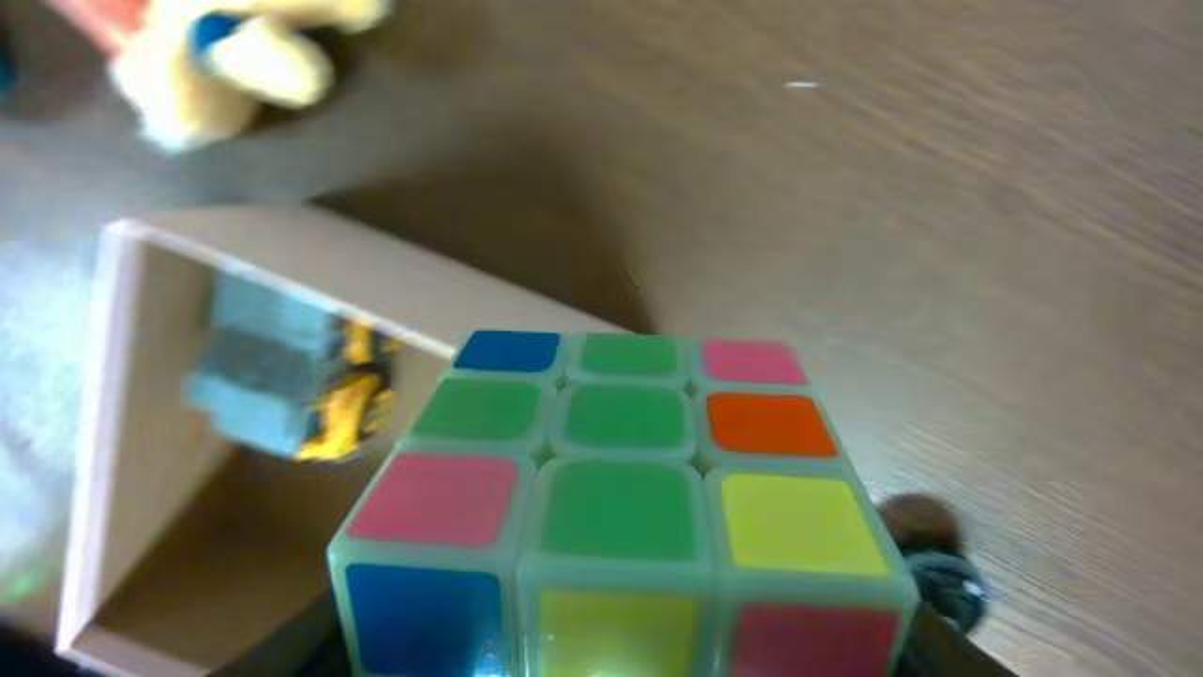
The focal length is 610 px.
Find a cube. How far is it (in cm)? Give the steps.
Location: (395, 566)
Edges: (329, 558), (513, 571)
Span in pixels = √((513 − 329)² + (571 − 558)²) = 184 px
True span ≈ 2.0 cm
Distance = focal length × true span ÷ span in pixels = 610 × 2.0 ÷ 184 = 6.6 cm
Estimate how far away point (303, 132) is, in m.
0.282
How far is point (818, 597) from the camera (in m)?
0.062
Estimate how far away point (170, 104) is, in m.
0.243
